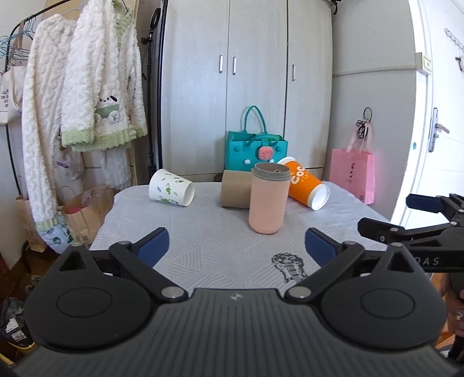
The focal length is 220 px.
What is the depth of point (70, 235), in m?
0.861
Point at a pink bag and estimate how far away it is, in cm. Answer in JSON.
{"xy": [351, 165], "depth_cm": 104.6}
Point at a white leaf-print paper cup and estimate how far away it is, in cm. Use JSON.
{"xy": [168, 187], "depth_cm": 42.2}
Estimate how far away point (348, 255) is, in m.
0.077
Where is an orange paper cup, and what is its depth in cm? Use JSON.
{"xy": [308, 190], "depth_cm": 44.6}
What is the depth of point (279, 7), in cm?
95.7
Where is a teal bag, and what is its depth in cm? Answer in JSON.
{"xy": [247, 149], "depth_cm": 99.5}
